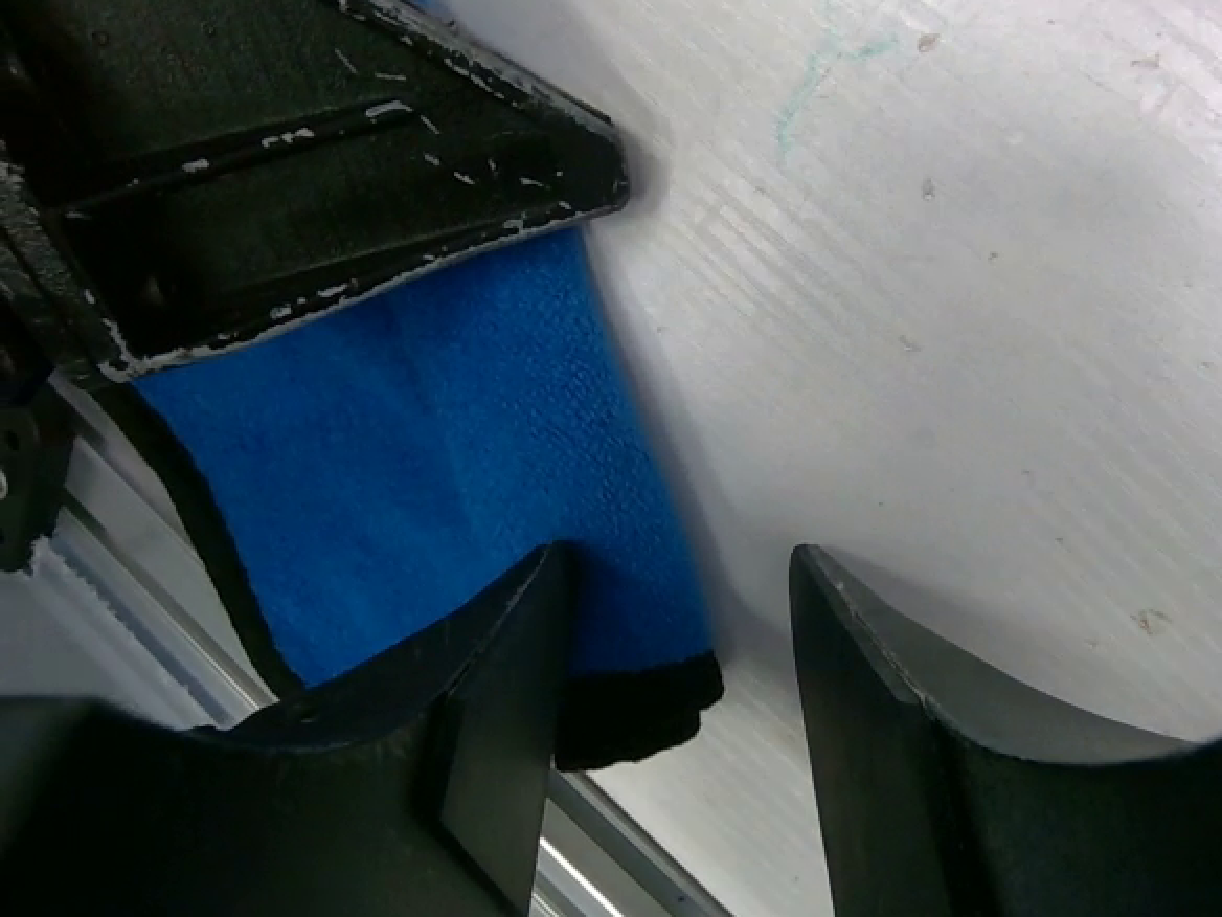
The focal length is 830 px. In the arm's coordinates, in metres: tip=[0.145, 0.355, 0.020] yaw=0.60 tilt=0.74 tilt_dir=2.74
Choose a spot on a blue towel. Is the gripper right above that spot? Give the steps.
Blue towel: at (398, 446)
Going straight down, the gripper lands at: (703, 545)
Offset right in the picture ~ -0.063 m
Offset up in the picture ~ 0.015 m
Picture right, in the arm's axes = (cos(yaw), sin(yaw)) = (cos(0.60), sin(0.60)) = (0.825, 0.565)
Picture up, in the arm's axes = (-sin(yaw), cos(yaw)) = (-0.565, 0.825)
Move = offset right * picture right + offset up * picture up = -0.063 * (0.825, 0.565) + 0.015 * (-0.565, 0.825) = (-0.060, -0.023) m
Target = tip + move = (0.145, 0.355) + (-0.060, -0.023) = (0.085, 0.332) m
Distance to move = sqrt((-0.060)**2 + (-0.023)**2) = 0.064 m
Lined up (within 0.02 m)? 0.064 >= 0.02, so no
